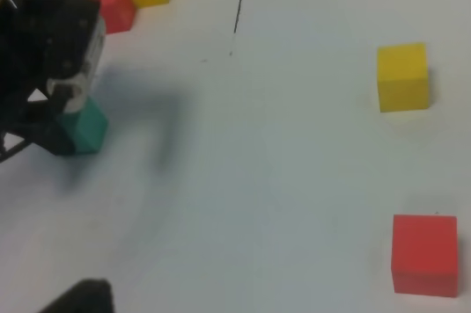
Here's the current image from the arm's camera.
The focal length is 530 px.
nearest to cam (the red block at (x=425, y=238)|the plain matte yellow cube at (x=403, y=89)) - The red block
width across the red block at (x=425, y=238) - 3.6 centimetres
the plain matte yellow cube at (x=403, y=89) width - 3.6 centimetres
